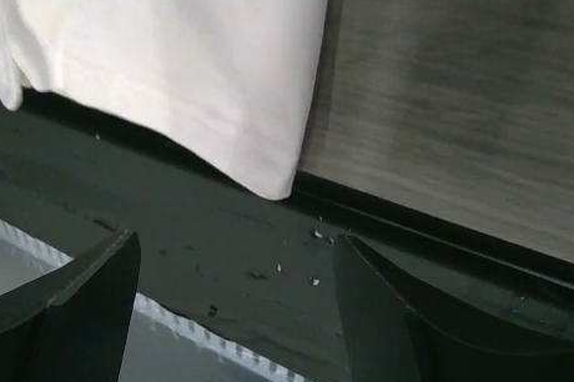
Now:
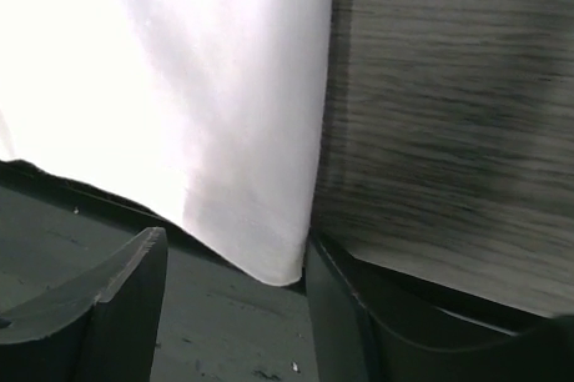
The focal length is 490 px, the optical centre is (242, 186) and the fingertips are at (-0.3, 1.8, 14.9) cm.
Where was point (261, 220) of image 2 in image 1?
[262, 148]
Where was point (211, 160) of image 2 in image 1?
[224, 100]
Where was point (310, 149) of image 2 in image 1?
[304, 95]
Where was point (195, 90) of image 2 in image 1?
[215, 44]
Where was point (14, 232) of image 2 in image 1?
[36, 154]
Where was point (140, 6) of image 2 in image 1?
out of view
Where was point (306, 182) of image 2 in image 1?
[300, 121]
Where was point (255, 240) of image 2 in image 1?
[256, 164]
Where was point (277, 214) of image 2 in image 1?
[275, 144]
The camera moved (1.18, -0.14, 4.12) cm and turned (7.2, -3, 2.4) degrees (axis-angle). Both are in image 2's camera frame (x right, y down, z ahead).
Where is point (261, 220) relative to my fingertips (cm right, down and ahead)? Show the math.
Same point in image 1: (262, 148)
Lens distortion: small
Corrected for the turn = (262, 148) rotated by (-7.2, 3, -2.4) degrees = (287, 208)
Shift in x = 287 - 261 = 26 px
Pixels from centre = 287 - 242 = 45 px
Depth = (focal length · move right - pixels from centre · move ahead) / shift = (490 · 1.18 - 45 · 4.12) / 26 = (578.2 - 185.4) / 26 = 392.8 / 26 = 15.1 cm
Right of the camera = (x - centre x) · depth / focal length = (261 - 242) · 15.1 / 490 = 0.6 cm
Down from the camera = (y - centre y) · depth / focal length = (220 - 186) · 15.1 / 490 = 1.0 cm
Offset = (right, down, depth) - fingertips = (0.6, 1.0, 15.1) - (-0.3, 1.8, 14.9) = (0.9, -0.8, 0.2) cm
Between the fingers? maybe
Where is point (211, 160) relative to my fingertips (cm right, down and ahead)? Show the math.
Same point in image 1: (224, 100)
Lens distortion: small
Corrected for the turn = (224, 100) rotated by (-7.2, 3, -2.4) degrees = (248, 163)
Shift in x = 248 - 211 = 37 px
Pixels from centre = 248 - 242 = 6 px
Depth = (focal length · move right - pixels from centre · move ahead) / shift = (490 · 1.18 - 6 · 4.12) / 37 = (578.2 - 24.72) / 37 = 553.48 / 37 = 15.0 cm
Right of the camera = (x - centre x) · depth / focal length = (211 - 242) · 15.0 / 490 = -0.9 cm
Down from the camera = (y - centre y) · depth / focal length = (160 - 186) · 15.0 / 490 = -0.8 cm
Offset = (right, down, depth) - fingertips = (-0.9, -0.8, 15.0) - (-0.3, 1.8, 14.9) = (-0.6, -2.6, 0.1) cm
Between the fingers? no
